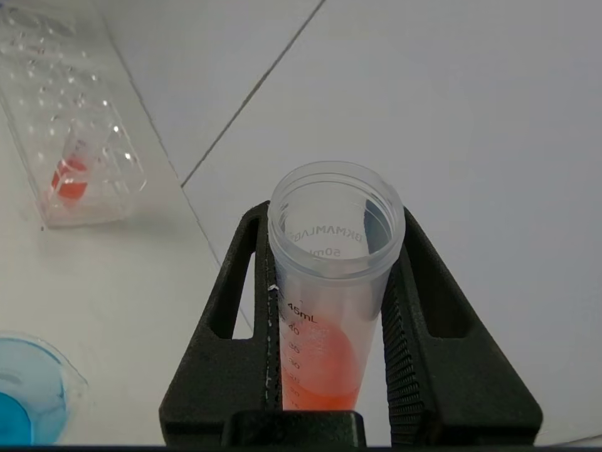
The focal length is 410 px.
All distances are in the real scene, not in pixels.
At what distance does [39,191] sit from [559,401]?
0.48 m

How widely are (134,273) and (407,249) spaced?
376 mm

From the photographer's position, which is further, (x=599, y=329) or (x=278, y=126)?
(x=278, y=126)

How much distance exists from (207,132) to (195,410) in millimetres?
464

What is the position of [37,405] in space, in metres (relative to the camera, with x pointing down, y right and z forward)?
(0.137, -0.202, 0.304)

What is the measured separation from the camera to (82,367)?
0.34 metres

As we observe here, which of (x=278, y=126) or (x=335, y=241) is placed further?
(x=278, y=126)

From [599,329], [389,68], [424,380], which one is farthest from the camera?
[389,68]

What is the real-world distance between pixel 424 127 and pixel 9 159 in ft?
1.31

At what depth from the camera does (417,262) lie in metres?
0.10

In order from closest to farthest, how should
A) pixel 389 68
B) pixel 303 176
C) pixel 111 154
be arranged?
pixel 303 176, pixel 389 68, pixel 111 154

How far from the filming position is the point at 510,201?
29.6 centimetres

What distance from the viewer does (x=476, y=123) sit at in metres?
0.31

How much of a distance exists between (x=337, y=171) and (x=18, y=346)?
0.33 metres

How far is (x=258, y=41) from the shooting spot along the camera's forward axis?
17.05 inches

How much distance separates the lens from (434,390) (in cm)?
7.1

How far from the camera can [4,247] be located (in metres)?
0.35

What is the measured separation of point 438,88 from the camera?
323mm

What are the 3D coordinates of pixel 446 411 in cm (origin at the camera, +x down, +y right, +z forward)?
(3.0, 2.4, 6.7)

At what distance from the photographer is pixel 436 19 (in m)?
0.32

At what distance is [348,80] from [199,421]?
35.1cm

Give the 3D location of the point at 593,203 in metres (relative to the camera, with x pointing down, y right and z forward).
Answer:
(-0.015, 0.189, 0.266)

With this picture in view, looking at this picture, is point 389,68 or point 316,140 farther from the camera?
point 316,140
